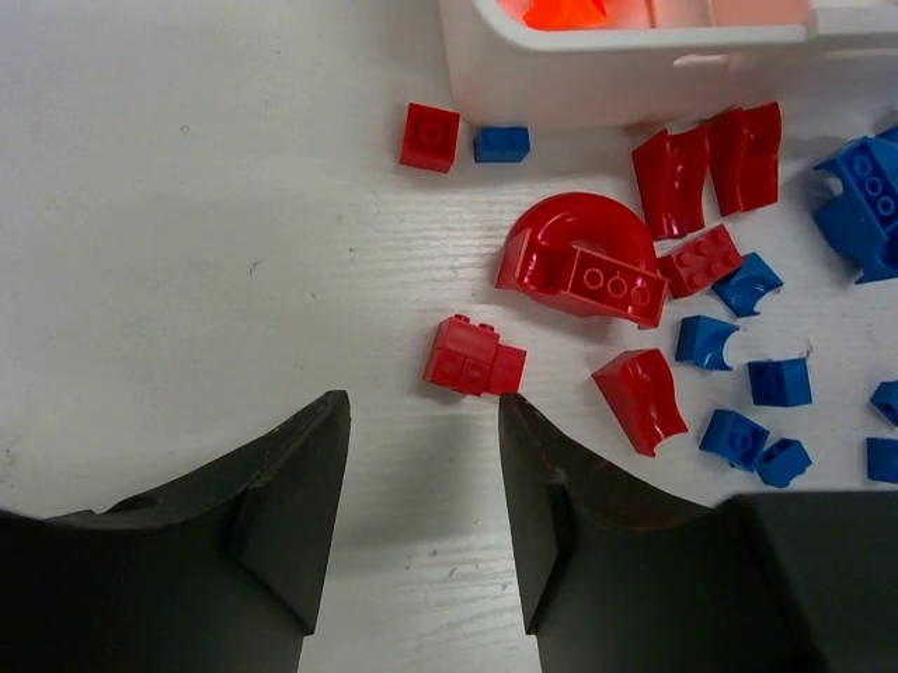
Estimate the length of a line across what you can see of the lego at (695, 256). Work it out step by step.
True span ≈ 1.6 cm
Edge pixels: (687, 241), (711, 284)
Span in pixels = √((711 - 687)² + (284 - 241)²) = 49 px
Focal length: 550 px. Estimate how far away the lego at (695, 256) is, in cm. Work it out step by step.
Depth = focal length · true span / span in pixels = 550 · 1.6 / 49 = 18.0 cm
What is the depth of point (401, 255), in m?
0.17
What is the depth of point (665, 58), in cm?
13.3
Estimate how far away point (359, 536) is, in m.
0.16
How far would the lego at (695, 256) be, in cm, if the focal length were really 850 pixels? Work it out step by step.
Depth = focal length · true span / span in pixels = 850 · 1.6 / 49 = 27.8 cm
